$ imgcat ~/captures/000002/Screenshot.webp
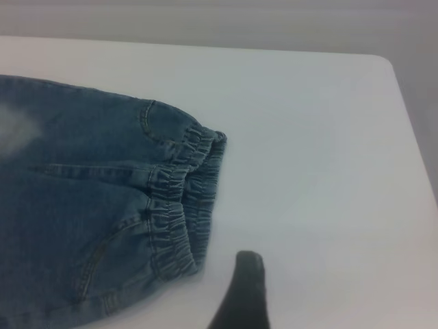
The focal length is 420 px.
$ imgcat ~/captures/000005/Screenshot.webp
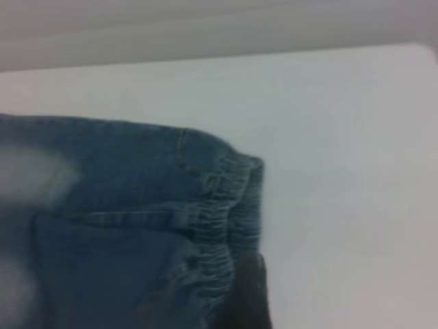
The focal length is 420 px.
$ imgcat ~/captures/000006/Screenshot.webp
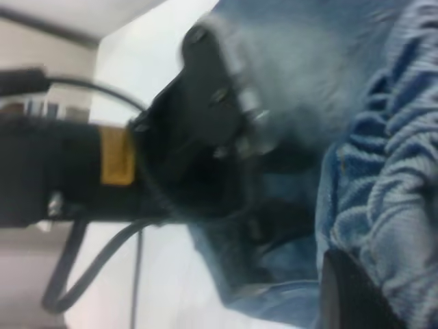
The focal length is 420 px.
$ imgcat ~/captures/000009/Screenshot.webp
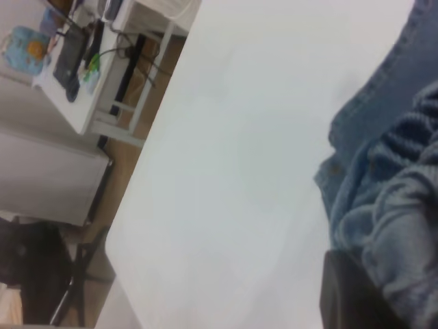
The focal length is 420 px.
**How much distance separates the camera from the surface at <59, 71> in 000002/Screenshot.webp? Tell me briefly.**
About 70.6 cm.

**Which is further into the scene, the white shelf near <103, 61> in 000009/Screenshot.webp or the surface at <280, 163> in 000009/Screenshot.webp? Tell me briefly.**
It would be the white shelf near <103, 61> in 000009/Screenshot.webp.

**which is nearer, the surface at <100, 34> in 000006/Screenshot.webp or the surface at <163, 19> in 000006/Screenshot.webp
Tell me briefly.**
The closer one is the surface at <163, 19> in 000006/Screenshot.webp.

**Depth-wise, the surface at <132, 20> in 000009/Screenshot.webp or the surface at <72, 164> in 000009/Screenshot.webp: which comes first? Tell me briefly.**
The surface at <132, 20> in 000009/Screenshot.webp is in front.

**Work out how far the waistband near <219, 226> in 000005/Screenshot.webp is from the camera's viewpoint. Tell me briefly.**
49.3 cm or so.

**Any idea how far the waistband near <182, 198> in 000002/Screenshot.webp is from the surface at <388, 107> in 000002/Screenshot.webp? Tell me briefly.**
About 36.2 cm.

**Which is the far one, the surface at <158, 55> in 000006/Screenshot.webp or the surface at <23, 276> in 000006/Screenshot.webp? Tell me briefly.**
That's the surface at <23, 276> in 000006/Screenshot.webp.

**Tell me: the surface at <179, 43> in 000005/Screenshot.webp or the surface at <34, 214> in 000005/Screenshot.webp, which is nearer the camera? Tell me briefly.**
The surface at <34, 214> in 000005/Screenshot.webp is closer to the camera.

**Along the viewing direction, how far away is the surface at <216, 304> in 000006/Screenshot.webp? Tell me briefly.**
About 42.9 cm.

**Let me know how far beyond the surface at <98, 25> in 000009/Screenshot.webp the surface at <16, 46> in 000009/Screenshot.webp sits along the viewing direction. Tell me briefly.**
Depth difference is 104.6 cm.

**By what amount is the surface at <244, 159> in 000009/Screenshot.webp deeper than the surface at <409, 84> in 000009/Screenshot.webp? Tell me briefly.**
16.5 cm, approximately.

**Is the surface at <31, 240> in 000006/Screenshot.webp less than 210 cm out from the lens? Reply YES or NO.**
NO

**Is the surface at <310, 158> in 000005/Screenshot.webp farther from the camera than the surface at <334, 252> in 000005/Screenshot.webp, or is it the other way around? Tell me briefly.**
The surface at <310, 158> in 000005/Screenshot.webp is farther.

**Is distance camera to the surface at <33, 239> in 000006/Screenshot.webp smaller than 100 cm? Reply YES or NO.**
NO

